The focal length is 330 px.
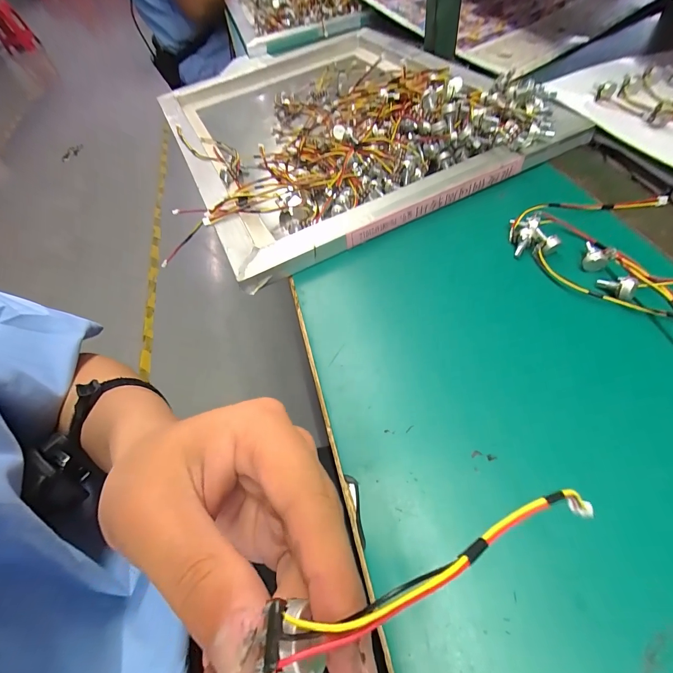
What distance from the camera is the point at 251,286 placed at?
0.998 feet

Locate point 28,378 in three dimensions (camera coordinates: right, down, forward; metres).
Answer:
(-0.218, 0.029, 0.235)

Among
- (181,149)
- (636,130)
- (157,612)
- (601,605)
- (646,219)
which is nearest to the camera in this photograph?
(601,605)

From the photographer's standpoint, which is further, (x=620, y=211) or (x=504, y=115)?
(x=504, y=115)

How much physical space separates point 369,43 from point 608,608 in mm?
826

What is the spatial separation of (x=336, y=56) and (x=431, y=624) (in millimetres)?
775

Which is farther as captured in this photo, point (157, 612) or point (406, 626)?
point (157, 612)

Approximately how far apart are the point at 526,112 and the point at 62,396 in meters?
0.52

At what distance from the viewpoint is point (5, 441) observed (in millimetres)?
196

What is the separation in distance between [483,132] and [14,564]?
1.664ft

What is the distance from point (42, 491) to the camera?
0.677ft

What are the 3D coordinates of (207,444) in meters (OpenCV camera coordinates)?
(-0.049, 0.041, 0.126)

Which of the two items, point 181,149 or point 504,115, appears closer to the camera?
point 504,115

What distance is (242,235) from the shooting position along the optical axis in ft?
1.08

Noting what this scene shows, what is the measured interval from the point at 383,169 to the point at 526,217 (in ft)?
0.50

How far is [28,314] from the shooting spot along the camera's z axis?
26.4cm

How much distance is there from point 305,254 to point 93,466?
0.23 m

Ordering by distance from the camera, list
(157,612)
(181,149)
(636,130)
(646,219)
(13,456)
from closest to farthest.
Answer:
(13,456), (157,612), (646,219), (636,130), (181,149)

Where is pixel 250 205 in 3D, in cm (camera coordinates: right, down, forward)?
(-9.4, -14.3, 36.6)

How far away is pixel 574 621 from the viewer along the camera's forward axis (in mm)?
161

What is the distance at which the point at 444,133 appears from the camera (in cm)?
34.8

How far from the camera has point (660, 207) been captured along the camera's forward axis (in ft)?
1.00

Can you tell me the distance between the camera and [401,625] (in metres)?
0.17
